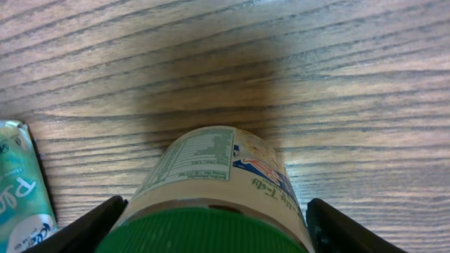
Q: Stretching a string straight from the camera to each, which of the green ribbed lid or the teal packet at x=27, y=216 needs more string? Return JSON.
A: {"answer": "the teal packet"}
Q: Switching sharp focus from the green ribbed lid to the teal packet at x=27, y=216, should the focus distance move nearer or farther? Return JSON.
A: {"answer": "farther"}
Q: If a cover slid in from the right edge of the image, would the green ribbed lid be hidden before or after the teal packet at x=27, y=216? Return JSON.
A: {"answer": "before"}
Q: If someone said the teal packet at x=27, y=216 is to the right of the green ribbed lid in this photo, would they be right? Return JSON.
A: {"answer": "no"}
